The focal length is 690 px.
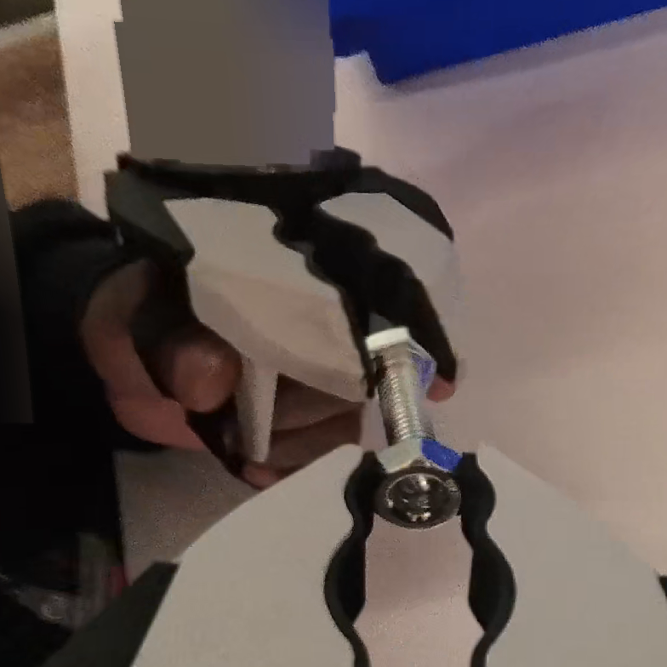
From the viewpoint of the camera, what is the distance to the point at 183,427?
9.99 inches

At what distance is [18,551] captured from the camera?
10.93 inches

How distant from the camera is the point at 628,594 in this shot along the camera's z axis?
78 mm

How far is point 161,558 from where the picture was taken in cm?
30.0
